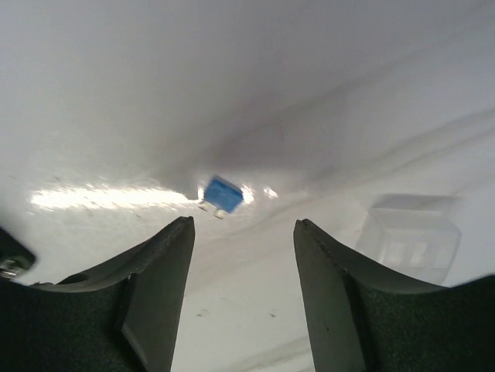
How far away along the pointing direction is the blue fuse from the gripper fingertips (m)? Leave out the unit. 0.019
